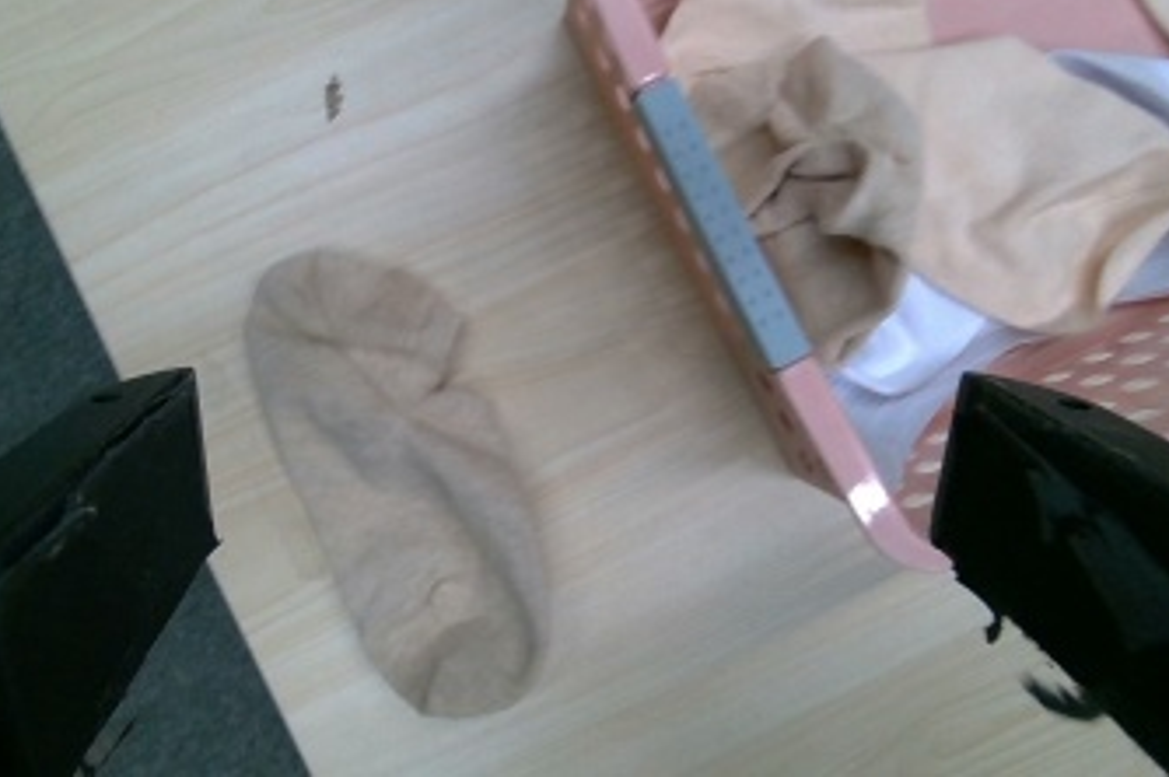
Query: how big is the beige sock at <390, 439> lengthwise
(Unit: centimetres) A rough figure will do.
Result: 17 cm
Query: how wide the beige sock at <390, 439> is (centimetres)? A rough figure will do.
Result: 7 cm
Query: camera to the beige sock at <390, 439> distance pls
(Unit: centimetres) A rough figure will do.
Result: 27 cm
